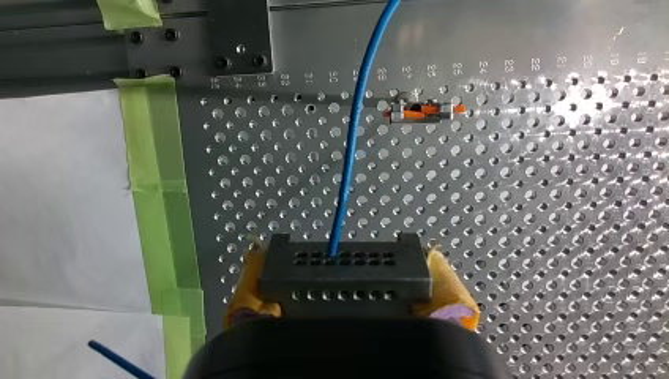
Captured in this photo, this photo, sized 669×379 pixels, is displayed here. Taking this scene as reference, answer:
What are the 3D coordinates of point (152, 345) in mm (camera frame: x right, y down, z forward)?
(-178, 137, 462)

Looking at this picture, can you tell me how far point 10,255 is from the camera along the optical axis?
0.457 m

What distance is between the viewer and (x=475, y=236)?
0.410m

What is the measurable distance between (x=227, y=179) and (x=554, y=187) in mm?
277

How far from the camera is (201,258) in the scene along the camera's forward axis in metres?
0.436

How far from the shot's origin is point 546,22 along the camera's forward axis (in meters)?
0.368

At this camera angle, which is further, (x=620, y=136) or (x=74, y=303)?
(x=74, y=303)

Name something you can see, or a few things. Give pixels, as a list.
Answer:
- blue cable (352, 142)
- black connector (344, 273)

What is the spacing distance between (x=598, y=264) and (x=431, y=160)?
0.556 ft

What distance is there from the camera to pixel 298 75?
0.392m

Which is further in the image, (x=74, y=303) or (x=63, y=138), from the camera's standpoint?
(x=74, y=303)

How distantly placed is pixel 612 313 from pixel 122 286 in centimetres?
44.4

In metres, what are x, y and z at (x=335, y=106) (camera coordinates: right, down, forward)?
(-0.001, -0.080, 0.394)

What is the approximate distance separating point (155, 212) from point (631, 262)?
16.39 inches

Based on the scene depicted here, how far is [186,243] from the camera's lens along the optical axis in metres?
0.433

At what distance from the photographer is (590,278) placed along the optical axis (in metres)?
0.410

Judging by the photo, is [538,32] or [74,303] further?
[74,303]

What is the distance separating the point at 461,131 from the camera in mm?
391
